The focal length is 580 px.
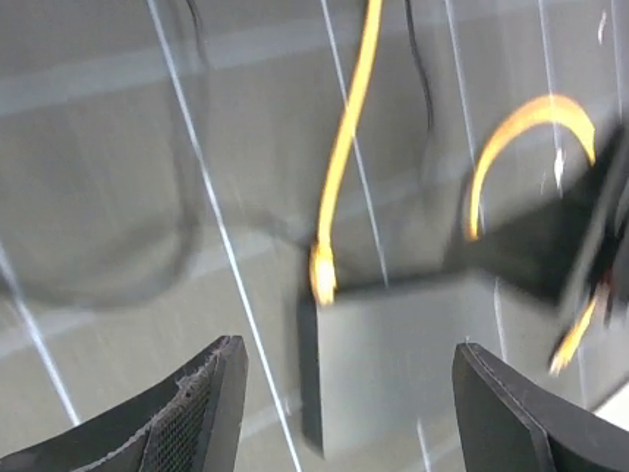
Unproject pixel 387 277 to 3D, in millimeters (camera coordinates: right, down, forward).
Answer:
(52, 30, 405)

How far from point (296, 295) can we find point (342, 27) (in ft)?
0.562

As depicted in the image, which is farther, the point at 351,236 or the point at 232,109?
the point at 351,236

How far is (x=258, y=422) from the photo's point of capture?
0.361 metres

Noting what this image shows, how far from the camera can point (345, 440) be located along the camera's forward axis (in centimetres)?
36.6

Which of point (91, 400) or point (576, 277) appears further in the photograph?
point (91, 400)

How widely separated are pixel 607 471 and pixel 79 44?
0.986 feet

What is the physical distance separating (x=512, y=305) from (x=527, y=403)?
0.408 metres

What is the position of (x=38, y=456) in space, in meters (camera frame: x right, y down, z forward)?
(-0.036, 0.029, 0.076)

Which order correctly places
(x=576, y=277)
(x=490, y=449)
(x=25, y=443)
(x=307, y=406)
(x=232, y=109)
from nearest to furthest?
(x=490, y=449) < (x=576, y=277) < (x=25, y=443) < (x=232, y=109) < (x=307, y=406)

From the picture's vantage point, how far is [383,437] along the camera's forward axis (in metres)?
0.416

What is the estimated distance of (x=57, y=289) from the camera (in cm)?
29.6

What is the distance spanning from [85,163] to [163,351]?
0.354ft

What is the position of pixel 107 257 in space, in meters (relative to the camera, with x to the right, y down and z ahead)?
(-0.107, 0.012, 0.307)

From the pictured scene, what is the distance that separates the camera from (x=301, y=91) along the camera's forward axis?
1.178 ft

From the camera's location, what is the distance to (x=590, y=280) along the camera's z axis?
0.285 m

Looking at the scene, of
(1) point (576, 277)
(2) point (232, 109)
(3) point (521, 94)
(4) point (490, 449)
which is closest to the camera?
(4) point (490, 449)

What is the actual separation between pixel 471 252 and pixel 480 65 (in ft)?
0.628

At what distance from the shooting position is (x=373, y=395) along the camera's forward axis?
37.5cm

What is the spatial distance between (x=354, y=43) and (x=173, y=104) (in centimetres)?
12.7

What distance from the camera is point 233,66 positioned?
0.336 m

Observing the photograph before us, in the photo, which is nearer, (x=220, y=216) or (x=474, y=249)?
(x=474, y=249)

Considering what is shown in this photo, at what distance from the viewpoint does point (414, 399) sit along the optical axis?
15.53 inches
